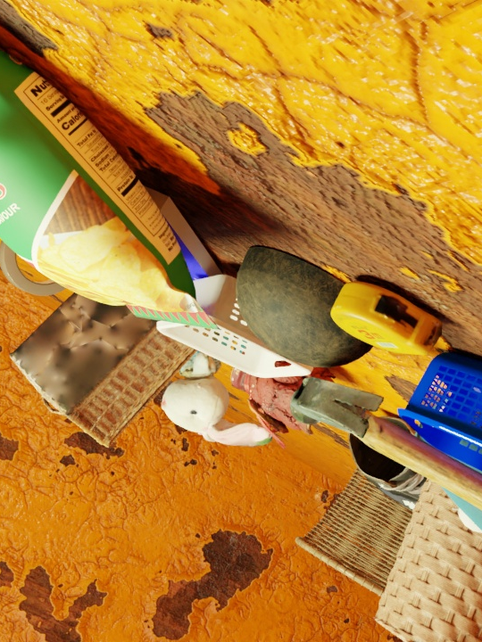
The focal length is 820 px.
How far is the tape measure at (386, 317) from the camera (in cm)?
53.8
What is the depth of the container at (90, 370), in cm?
90.5
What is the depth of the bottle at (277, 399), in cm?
89.8
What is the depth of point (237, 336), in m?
0.700
